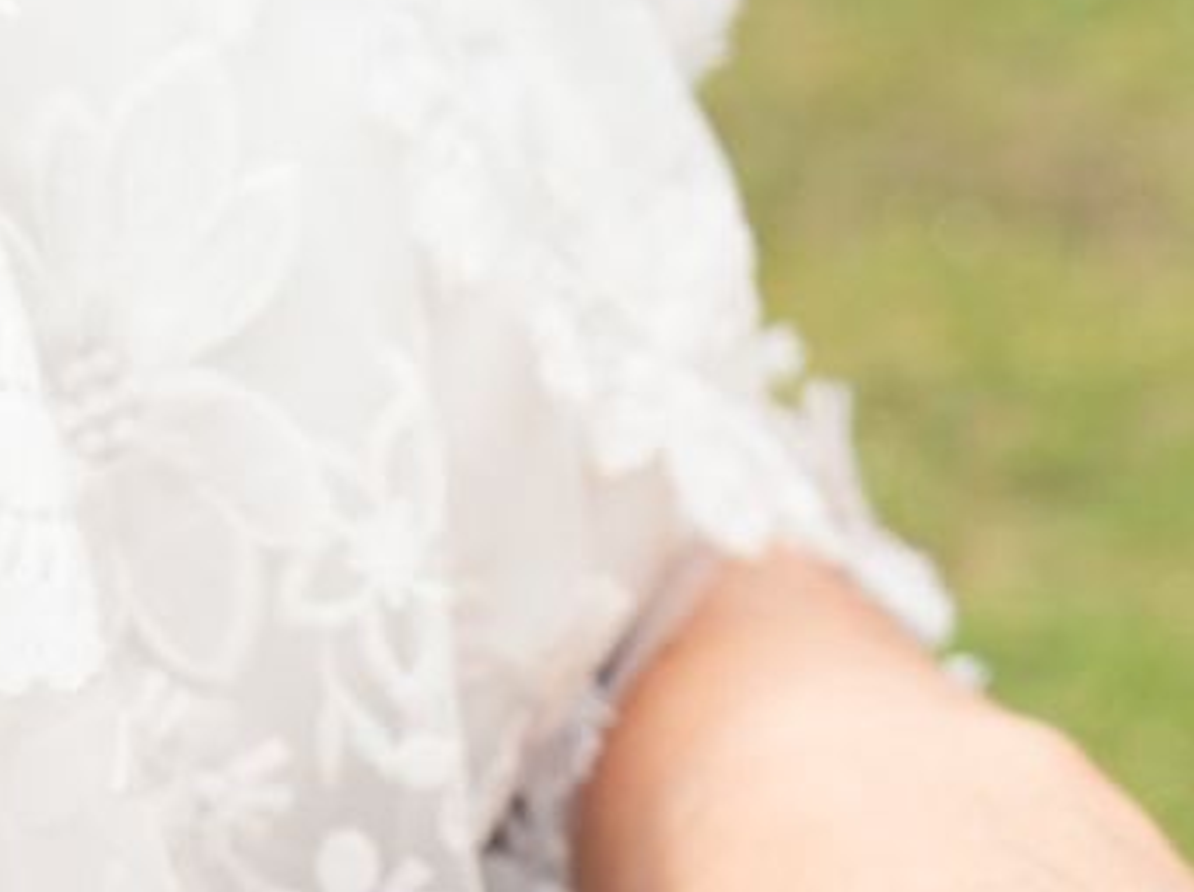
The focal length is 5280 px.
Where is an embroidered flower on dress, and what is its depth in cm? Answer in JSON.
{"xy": [155, 351], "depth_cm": 70.9}
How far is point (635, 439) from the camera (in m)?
0.77
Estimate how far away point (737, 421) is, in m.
0.79
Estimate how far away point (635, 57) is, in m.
0.82
